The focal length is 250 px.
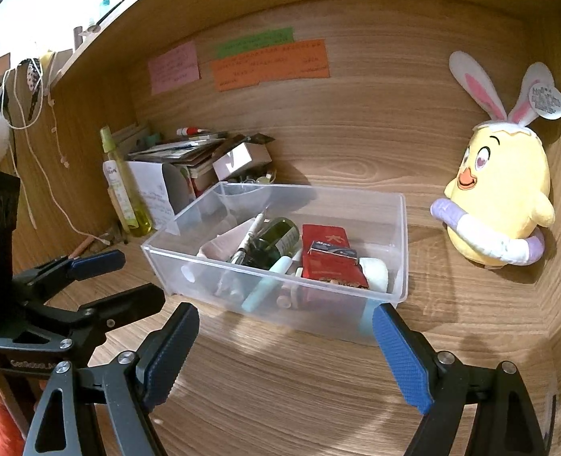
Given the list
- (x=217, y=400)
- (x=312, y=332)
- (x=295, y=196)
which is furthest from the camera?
(x=295, y=196)

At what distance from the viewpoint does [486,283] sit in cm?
21.4

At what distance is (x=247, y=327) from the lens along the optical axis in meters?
0.233

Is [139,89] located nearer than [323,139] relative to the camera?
No

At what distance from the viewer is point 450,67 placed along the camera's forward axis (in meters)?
0.226

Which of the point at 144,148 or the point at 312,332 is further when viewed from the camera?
the point at 144,148

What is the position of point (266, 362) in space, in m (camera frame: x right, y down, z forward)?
(-0.013, 0.118, 0.196)

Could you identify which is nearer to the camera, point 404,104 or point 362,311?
point 362,311

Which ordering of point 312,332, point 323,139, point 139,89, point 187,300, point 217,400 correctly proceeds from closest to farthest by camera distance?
point 217,400 < point 312,332 < point 187,300 < point 323,139 < point 139,89

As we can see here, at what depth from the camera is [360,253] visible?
299 mm

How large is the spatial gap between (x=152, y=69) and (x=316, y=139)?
15.66 inches

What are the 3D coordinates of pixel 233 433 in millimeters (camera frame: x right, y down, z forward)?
(-37, 157, 140)

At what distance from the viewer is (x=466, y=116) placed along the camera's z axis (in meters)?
0.255

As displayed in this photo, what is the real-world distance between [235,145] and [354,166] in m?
0.192

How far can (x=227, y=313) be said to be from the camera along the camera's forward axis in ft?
0.818

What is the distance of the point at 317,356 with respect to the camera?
0.194 m

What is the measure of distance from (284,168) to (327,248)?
0.228m

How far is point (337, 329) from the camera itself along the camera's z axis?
19.5cm

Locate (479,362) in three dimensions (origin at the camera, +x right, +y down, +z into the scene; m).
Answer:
(0.180, 0.118, 0.144)

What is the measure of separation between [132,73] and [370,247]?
0.629 meters

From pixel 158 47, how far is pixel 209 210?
0.397 m

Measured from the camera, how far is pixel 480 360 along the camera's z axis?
5.71 inches

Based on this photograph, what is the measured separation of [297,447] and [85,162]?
1.956 feet
